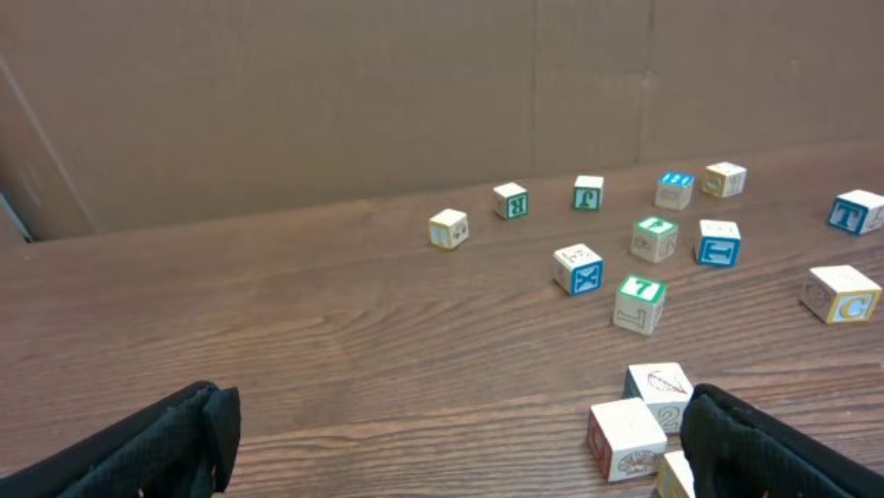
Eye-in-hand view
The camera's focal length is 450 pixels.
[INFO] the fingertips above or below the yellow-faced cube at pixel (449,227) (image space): below
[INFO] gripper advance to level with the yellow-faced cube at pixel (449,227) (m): 0.354
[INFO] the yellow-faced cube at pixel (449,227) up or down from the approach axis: down
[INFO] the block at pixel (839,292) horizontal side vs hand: right
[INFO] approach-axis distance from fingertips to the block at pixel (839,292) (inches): 7.9
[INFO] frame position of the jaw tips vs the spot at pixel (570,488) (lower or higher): higher
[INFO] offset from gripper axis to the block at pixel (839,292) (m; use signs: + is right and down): [0.280, 0.093]
